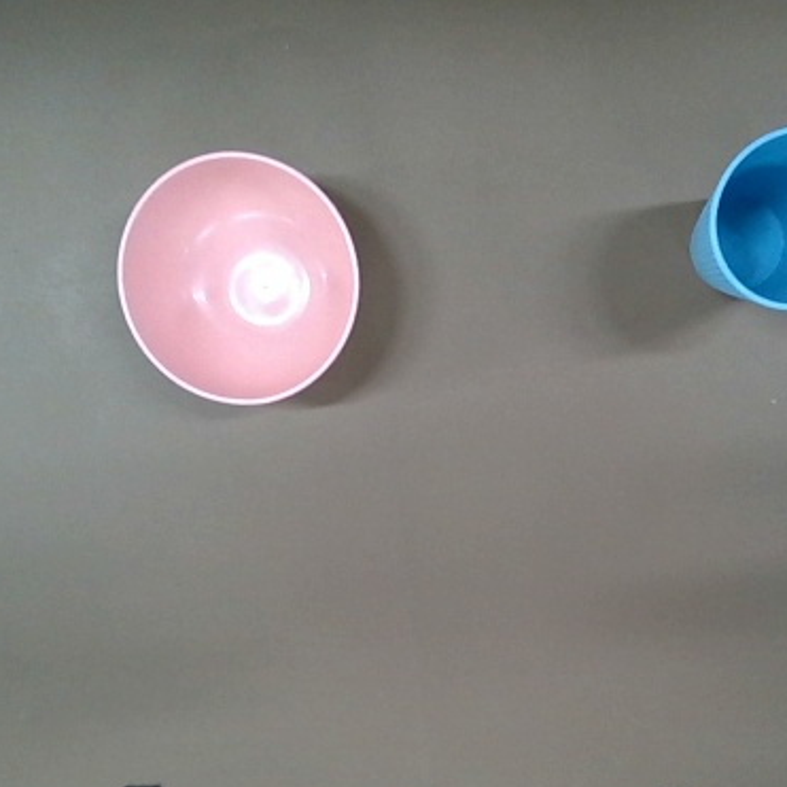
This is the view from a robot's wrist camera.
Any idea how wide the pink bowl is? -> 13.3 cm, roughly.
